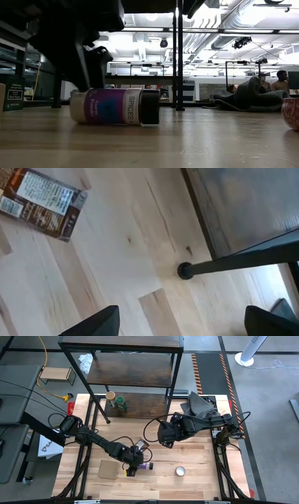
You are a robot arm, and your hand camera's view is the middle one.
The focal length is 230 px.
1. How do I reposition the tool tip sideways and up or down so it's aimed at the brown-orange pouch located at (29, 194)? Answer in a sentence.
In the wrist camera view, aligning the jaws with the brown-orange pouch located at (29, 194) takes a move of 18.9 cm to the left and 5.2 cm up.
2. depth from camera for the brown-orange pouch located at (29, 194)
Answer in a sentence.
From where the picture was taken, the brown-orange pouch located at (29, 194) is about 30.0 cm away.
